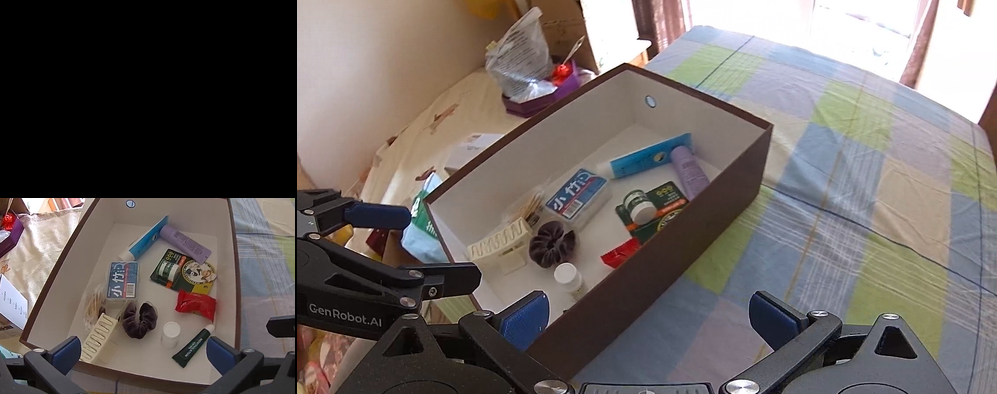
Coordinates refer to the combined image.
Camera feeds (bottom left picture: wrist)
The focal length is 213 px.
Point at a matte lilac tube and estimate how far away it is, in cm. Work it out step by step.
Pixel: (185, 244)
Edges: (161, 230), (207, 258)
Span in pixels = √((207 - 161)² + (258 - 230)²) = 54 px
Actual span ≈ 11.4 cm
Distance from the camera = focal length · actual span / span in pixels = 213 · 11.4 / 54 = 45.0 cm
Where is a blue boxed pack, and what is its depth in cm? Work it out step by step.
Pixel: (123, 284)
Edges: (106, 283), (138, 285)
Span in pixels = √((138 - 106)² + (285 - 283)²) = 32 px
Actual span ≈ 5.3 cm
Distance from the camera = focal length · actual span / span in pixels = 213 · 5.3 / 32 = 35.3 cm
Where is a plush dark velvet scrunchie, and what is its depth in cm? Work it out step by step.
Pixel: (142, 320)
Edges: (122, 316), (156, 323)
Span in pixels = √((156 - 122)² + (323 - 316)²) = 35 px
Actual span ≈ 5.3 cm
Distance from the camera = focal length · actual span / span in pixels = 213 · 5.3 / 35 = 32.3 cm
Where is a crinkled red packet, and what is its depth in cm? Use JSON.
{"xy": [196, 301], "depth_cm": 33.3}
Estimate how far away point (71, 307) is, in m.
0.342
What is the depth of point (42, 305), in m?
0.254
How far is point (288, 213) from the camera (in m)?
0.505
